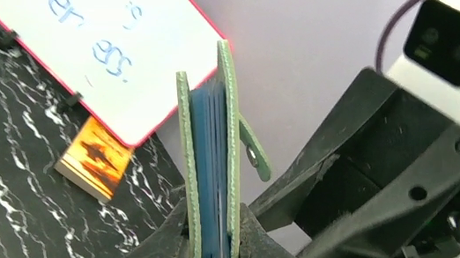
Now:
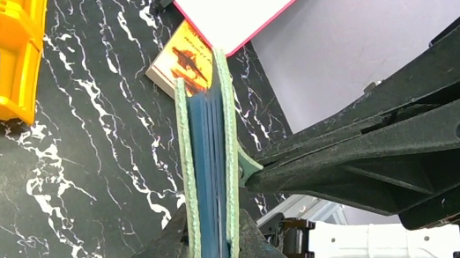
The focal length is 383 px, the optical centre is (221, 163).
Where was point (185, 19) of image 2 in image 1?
[91, 116]
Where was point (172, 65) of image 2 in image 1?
[81, 158]
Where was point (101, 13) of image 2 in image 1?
[6, 113]
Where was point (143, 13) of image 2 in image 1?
[49, 112]
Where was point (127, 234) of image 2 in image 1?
out of view
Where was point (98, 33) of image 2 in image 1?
[3, 132]
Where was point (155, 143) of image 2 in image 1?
[69, 236]
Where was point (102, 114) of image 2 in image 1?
[10, 210]
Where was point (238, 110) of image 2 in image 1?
[150, 196]
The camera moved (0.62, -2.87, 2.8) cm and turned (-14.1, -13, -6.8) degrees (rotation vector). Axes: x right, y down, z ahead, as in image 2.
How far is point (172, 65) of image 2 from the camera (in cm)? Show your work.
Match in image 1: (81, 158)
Lens distortion: small
With the camera's turn undone = (81, 158) rotated by (14.1, 13, 6.8) degrees = (177, 53)
Disparity in y = 53 - 65 = -12 px
Pixels from centre = 53 - 163 = -110 px
Depth = (focal length * move down - pixels from centre * move ahead) / disparity = (383 * (-2.87) - (-110) * 2.8) / (-12) = (-1099.21 - (-308)) / (-12) = -791.21 / (-12) = 65.9 cm
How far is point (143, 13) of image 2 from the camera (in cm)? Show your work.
Match in image 1: (49, 112)
Lens distortion: small
With the camera's turn undone = (49, 112) rotated by (14.1, 13, 6.8) degrees = (150, 3)
Disparity in y = 3 - 13 = -10 px
Pixels from centre = 3 - 163 = -160 px
Depth = (focal length * move down - pixels from centre * move ahead) / disparity = (383 * (-2.87) - (-160) * 2.8) / (-10) = (-1099.21 - (-448)) / (-10) = -651.21 / (-10) = 65.1 cm
